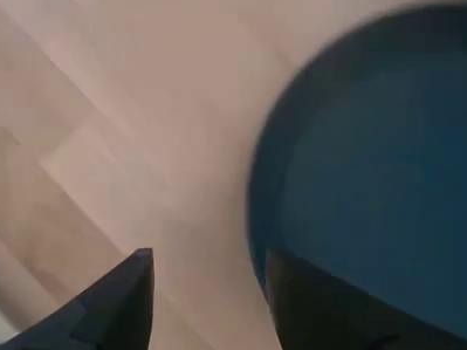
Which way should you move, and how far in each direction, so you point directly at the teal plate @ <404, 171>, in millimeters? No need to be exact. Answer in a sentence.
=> That's 110 millimetres to the right and 1 millimetre up.
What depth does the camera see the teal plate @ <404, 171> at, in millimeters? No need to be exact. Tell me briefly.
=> Maybe 201 millimetres.
